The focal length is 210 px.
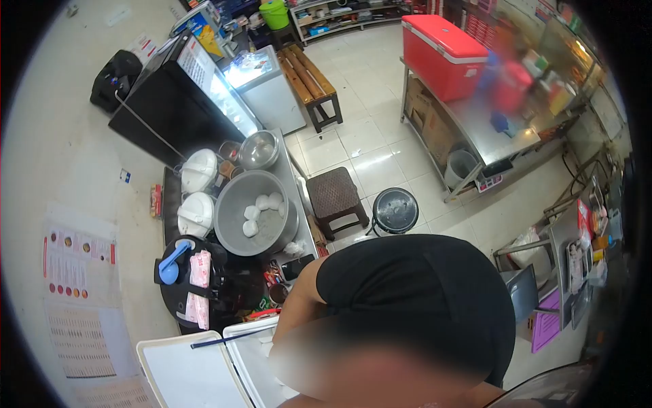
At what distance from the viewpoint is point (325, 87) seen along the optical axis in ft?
5.23

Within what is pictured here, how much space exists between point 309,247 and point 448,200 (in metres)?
1.16

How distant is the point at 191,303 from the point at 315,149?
1.66 metres

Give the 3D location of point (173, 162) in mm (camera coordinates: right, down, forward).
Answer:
(-1893, -567, 2228)

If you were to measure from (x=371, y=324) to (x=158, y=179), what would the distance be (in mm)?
1294

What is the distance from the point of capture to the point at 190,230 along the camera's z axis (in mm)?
839

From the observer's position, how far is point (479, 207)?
4.646 ft

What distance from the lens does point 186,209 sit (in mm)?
861

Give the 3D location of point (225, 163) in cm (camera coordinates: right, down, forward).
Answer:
(-46.3, -21.1, 96.5)

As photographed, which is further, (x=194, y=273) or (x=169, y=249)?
(x=169, y=249)

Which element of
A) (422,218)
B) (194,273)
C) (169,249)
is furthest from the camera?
(422,218)

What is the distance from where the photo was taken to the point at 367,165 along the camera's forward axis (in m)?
1.79

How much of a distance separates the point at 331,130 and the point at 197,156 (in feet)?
4.41

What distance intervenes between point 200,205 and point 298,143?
1.32 meters

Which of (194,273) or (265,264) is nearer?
(194,273)

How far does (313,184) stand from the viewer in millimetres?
1311

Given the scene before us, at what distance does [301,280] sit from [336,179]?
92.6cm

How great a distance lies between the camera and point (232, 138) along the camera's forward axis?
1084mm

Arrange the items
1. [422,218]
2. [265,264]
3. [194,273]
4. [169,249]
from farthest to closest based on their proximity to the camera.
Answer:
[422,218]
[265,264]
[169,249]
[194,273]

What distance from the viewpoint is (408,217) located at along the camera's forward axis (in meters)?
1.13

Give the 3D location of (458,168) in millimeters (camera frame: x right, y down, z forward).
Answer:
(1135, -301, 1409)

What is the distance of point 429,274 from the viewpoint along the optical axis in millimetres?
154

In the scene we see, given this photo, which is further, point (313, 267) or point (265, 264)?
point (265, 264)
